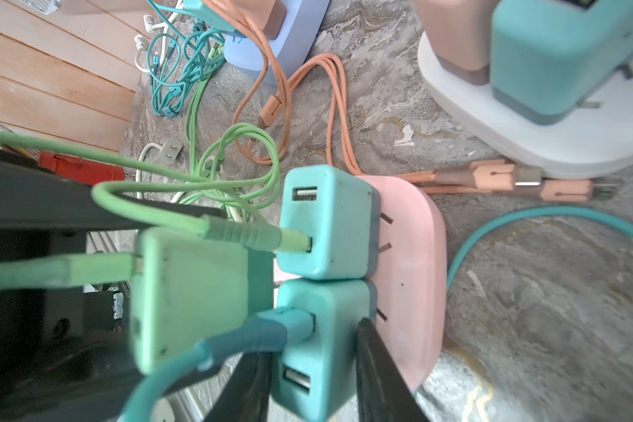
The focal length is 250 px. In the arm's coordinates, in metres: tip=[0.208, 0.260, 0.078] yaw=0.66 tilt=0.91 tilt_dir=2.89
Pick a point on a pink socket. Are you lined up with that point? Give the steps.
Pink socket: pixel (413, 264)
Where the gripper would land if lowered vertically: (305, 336)
Gap right in the picture ~ 0.031 m
Gap up in the picture ~ 0.024 m
Picture right, in the arm's axes = (cos(yaw), sin(yaw)) = (cos(0.66), sin(0.66)) = (0.790, 0.613)
Picture up, in the arm's axes = (-sin(yaw), cos(yaw)) = (-0.613, 0.790)
Move = gap right * picture right + gap up * picture up = 0.031 * (0.790, 0.613) + 0.024 * (-0.613, 0.790) = (0.010, 0.038) m
New position = tip + move = (0.208, 0.260) + (0.010, 0.038) = (0.218, 0.298) m
Distance to move = sqrt(0.010**2 + 0.038**2) = 0.039 m
Lined up (within 0.02 m)? 0.039 >= 0.02, so no
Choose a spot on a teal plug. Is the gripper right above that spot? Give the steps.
Teal plug: pixel (331, 307)
Where the gripper would land if lowered vertically: (305, 336)
Gap right in the picture ~ 0.016 m
Gap up in the picture ~ 0.012 m
Picture right, in the arm's axes = (cos(yaw), sin(yaw)) = (cos(0.66), sin(0.66)) = (0.790, 0.613)
Picture up, in the arm's axes = (-sin(yaw), cos(yaw)) = (-0.613, 0.790)
Move = gap right * picture right + gap up * picture up = 0.016 * (0.790, 0.613) + 0.012 * (-0.613, 0.790) = (0.005, 0.019) m
New position = tip + move = (0.208, 0.260) + (0.005, 0.019) = (0.213, 0.279) m
Distance to move = sqrt(0.005**2 + 0.019**2) = 0.01965 m
Lined up (within 0.02 m)? 0.01965 < 0.02, so yes
